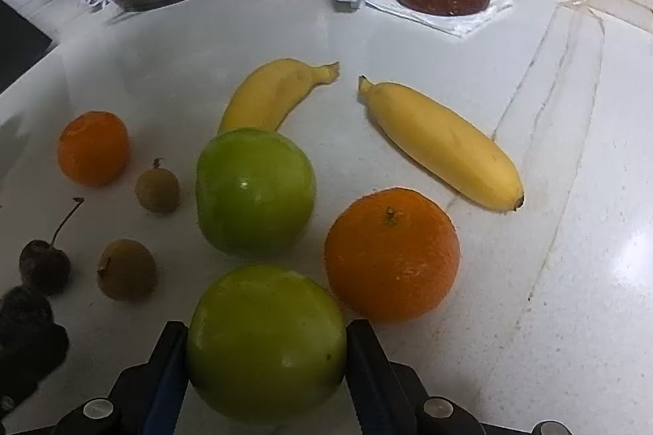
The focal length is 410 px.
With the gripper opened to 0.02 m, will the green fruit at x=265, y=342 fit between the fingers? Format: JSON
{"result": false}
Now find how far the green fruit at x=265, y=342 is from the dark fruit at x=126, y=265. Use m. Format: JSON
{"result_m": 0.088}
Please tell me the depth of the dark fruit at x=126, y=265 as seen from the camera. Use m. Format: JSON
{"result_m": 0.164}
